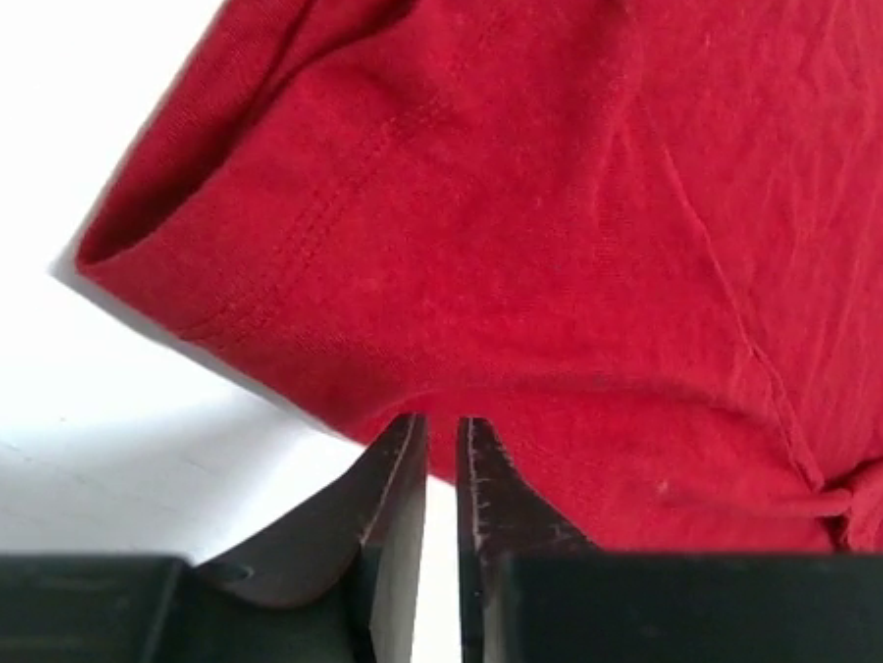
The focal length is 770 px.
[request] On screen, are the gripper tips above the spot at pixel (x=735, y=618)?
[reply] Yes.
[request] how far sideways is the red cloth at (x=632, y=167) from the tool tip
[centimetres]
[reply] About 5.2cm to the right.
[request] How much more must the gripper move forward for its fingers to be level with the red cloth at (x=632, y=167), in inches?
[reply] Roughly 3.8in.
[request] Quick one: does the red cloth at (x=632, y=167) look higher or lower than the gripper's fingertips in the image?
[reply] The red cloth at (x=632, y=167) is higher in the image.
